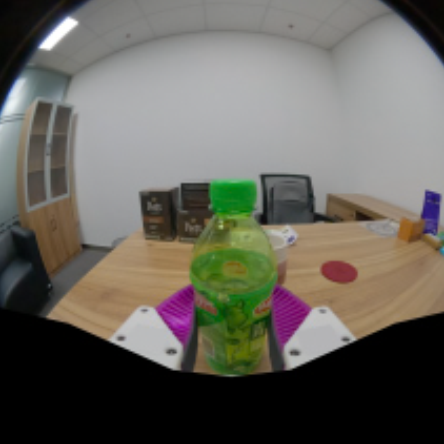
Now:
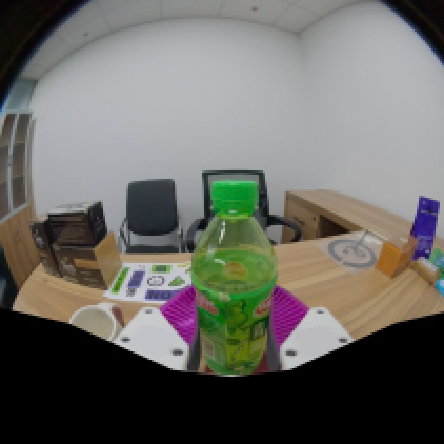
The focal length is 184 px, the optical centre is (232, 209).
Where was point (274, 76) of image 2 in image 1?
[313, 92]
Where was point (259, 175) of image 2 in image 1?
[306, 179]
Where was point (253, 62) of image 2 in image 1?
[295, 78]
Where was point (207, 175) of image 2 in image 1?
[264, 177]
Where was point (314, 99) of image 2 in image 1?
[348, 113]
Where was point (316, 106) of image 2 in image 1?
[350, 119]
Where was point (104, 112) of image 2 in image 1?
[161, 116]
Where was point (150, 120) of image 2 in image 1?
[208, 127]
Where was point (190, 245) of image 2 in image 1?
hidden
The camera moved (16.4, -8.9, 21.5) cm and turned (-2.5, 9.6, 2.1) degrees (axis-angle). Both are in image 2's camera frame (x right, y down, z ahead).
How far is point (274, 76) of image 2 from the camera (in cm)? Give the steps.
Match in image 1: (313, 92)
Lens distortion: too large to triangulate
Depth ≈ 137.2 cm
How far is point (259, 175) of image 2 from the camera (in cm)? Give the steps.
Match in image 1: (306, 179)
Lens distortion: too large to triangulate
Depth ≈ 124.0 cm
